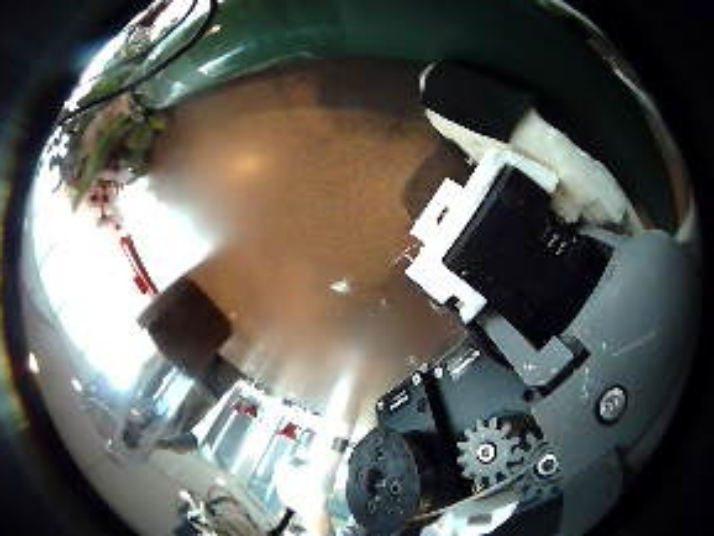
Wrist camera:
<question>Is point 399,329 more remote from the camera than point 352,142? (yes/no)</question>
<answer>yes</answer>
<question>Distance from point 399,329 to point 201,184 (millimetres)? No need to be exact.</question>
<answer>158</answer>
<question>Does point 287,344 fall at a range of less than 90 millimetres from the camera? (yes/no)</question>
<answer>no</answer>
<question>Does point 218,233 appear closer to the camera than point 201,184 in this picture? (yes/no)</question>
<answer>no</answer>
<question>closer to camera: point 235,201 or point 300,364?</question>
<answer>point 235,201</answer>
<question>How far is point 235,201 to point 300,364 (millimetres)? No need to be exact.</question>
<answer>191</answer>
